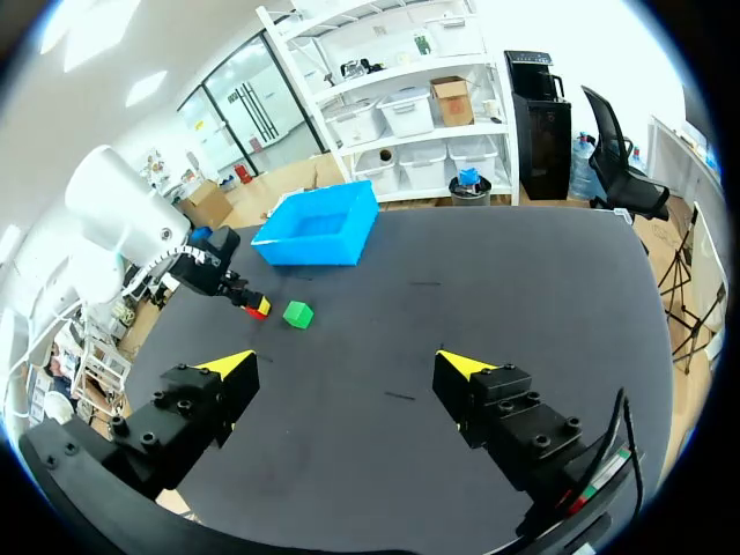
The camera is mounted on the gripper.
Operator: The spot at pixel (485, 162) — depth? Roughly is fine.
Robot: 119 cm.
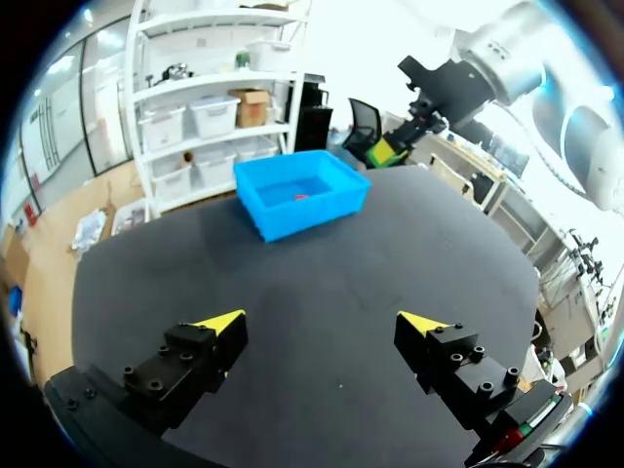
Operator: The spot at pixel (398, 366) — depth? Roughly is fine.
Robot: 22 cm.
